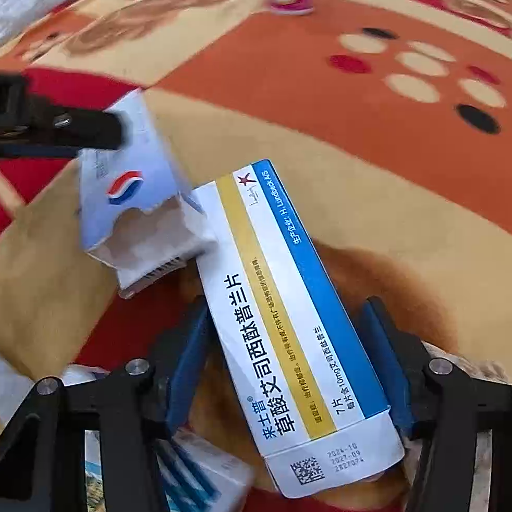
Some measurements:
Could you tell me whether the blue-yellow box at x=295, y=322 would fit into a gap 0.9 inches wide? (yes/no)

no

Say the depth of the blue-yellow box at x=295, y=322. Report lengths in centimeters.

10.0 centimeters

